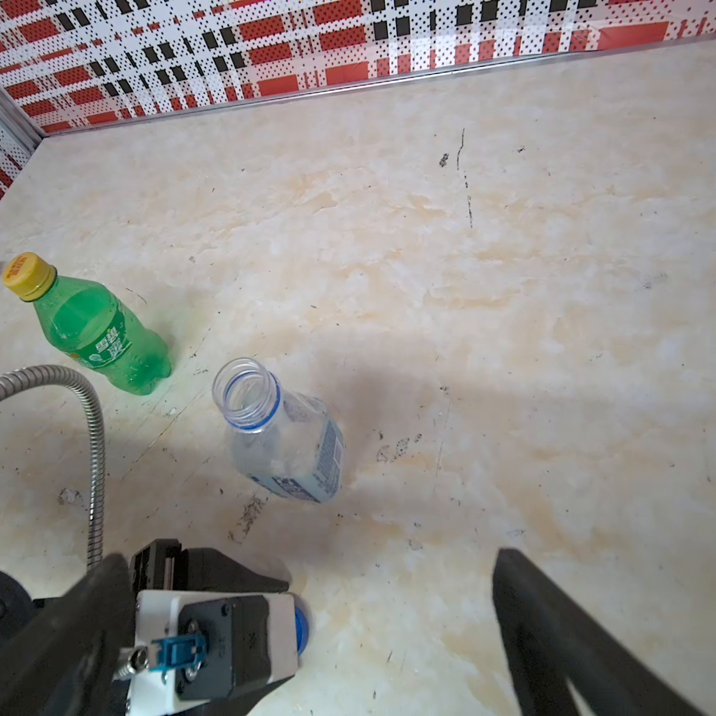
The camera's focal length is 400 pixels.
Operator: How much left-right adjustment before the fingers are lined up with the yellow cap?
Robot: Best guess: 8.1 in to the left.
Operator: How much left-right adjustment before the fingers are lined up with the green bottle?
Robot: Best guess: 7.2 in to the left.
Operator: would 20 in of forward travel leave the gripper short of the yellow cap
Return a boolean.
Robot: False
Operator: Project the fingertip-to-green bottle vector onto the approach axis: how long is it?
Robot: Around 9.3 in to go.
